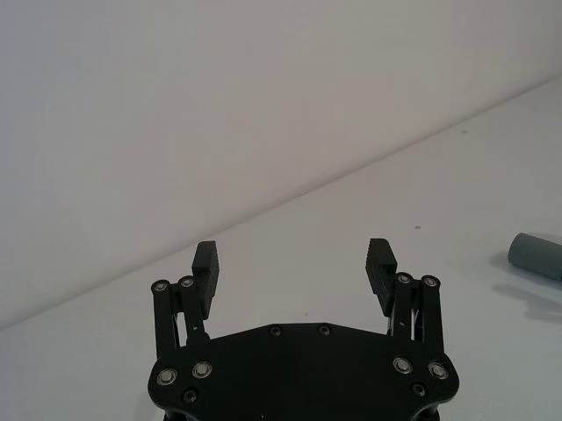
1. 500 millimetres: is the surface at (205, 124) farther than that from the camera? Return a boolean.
False
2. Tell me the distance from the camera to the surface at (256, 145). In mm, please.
387
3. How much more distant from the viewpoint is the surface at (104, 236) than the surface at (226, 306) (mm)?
54
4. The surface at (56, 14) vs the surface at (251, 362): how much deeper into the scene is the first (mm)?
161
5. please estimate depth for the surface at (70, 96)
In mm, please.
288
